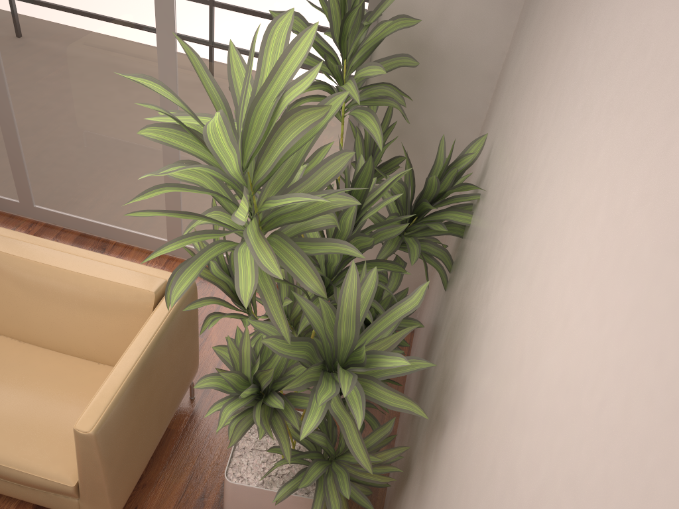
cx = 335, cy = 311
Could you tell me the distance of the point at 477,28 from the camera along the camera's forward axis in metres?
2.59

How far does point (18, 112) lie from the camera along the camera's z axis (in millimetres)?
3387

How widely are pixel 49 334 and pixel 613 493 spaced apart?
8.15 feet

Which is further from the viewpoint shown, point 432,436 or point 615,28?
point 432,436

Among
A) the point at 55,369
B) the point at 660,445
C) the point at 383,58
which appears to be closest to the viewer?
the point at 660,445

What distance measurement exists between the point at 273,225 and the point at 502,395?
0.78 meters

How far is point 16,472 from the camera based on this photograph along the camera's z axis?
7.23 ft

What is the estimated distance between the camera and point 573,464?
0.73 meters

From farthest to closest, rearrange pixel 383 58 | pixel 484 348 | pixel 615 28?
1. pixel 383 58
2. pixel 484 348
3. pixel 615 28

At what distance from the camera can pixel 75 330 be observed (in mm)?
2514

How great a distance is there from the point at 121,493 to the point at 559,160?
6.57 ft

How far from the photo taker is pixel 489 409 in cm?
122

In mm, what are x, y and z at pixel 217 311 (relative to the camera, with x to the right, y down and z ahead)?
(-712, -1, 3546)

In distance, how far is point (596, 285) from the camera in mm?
807

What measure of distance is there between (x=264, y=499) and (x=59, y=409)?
919 millimetres

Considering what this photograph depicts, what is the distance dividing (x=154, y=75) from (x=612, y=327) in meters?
2.95

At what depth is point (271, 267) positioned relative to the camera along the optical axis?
4.43 ft

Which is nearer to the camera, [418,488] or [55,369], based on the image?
[418,488]

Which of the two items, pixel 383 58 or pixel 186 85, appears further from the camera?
pixel 186 85

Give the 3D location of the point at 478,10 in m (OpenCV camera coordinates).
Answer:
(0.62, -1.31, 2.54)

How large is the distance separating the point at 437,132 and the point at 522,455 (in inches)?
90.7

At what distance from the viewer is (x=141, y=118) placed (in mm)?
3237

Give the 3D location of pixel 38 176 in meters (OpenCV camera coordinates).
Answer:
(-1.86, -0.84, 3.66)
